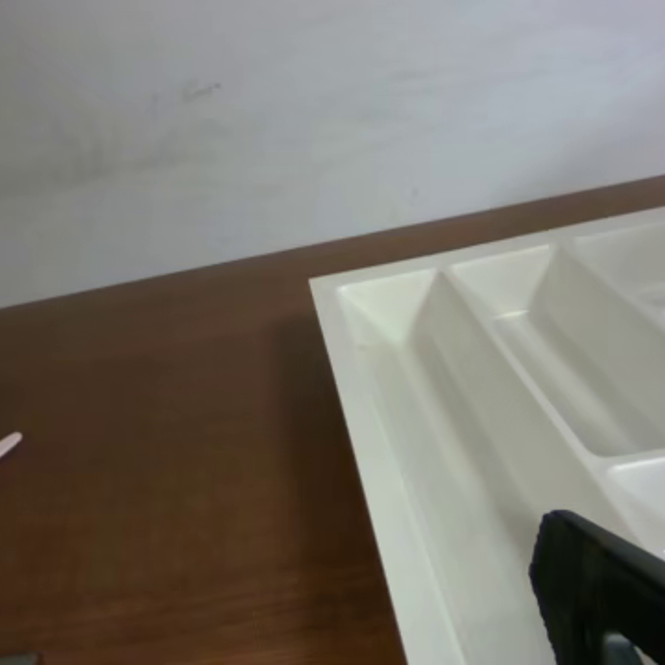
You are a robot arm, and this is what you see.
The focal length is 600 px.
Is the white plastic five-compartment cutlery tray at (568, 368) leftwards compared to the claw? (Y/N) N
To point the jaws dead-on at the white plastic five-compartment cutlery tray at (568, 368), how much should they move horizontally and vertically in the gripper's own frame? 194 mm to the right; 110 mm down
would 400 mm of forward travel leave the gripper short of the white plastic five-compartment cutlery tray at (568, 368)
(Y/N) N
